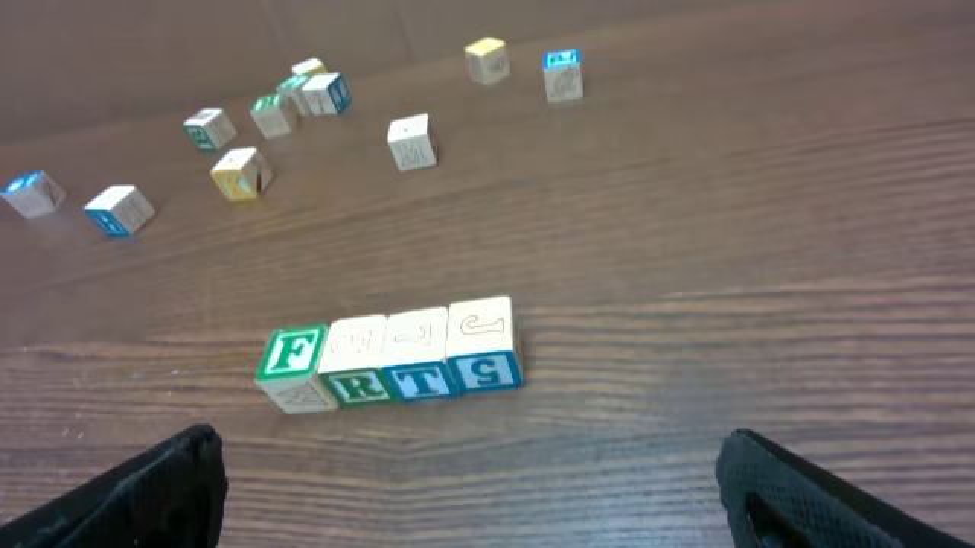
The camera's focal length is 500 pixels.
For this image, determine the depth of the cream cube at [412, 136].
36.3 centimetres

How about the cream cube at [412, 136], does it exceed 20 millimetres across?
Yes

